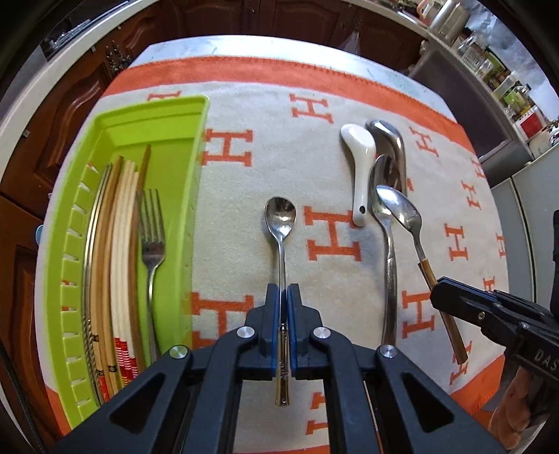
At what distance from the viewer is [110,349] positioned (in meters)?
0.109

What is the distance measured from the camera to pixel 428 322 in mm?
161

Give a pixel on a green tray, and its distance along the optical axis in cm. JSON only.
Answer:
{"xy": [174, 140], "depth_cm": 16.9}

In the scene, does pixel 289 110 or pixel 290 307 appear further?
pixel 289 110

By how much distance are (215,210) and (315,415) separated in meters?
0.185

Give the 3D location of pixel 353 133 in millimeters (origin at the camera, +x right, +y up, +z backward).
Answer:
(76, 104, -189)

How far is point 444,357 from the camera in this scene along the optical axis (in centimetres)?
15.3

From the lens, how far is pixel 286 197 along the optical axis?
6.79 inches

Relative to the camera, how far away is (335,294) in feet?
0.515

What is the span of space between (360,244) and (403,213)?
50 millimetres

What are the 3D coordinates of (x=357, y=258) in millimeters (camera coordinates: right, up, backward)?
(65, -18, -168)

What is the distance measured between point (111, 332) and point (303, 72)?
363 mm

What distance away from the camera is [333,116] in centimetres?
21.0

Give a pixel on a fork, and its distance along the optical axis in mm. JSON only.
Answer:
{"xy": [151, 231], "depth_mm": 144}

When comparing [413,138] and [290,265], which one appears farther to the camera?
[413,138]

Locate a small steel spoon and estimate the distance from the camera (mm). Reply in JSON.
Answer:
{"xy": [280, 217], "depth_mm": 158}

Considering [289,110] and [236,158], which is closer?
[236,158]

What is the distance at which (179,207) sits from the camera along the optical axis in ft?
0.507

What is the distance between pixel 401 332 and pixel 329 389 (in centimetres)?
13.9

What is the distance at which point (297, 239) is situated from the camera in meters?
0.164
